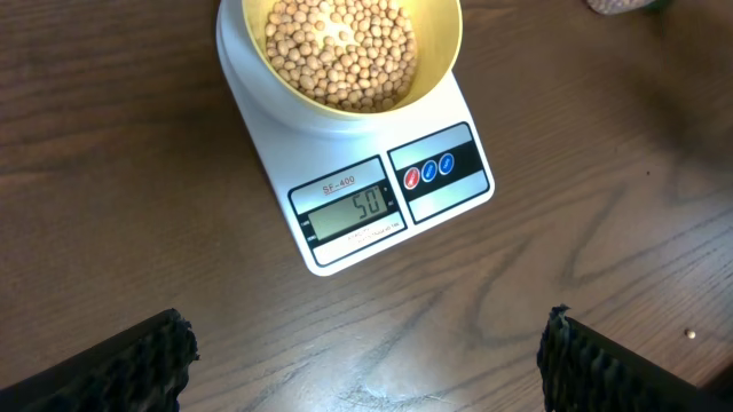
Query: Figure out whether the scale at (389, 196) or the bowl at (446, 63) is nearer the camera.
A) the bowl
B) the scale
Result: A) the bowl
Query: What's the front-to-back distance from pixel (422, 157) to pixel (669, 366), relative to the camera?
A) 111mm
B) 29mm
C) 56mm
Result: C) 56mm
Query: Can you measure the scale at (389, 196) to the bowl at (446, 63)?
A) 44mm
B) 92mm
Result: B) 92mm
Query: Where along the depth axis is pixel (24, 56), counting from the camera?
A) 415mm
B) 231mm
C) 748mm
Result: B) 231mm
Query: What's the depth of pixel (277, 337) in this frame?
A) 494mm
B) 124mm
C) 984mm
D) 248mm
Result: D) 248mm
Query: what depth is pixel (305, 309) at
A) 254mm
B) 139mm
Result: A) 254mm
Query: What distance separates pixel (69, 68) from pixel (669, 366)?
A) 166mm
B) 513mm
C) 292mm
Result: B) 513mm
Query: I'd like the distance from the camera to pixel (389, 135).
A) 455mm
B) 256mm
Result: B) 256mm
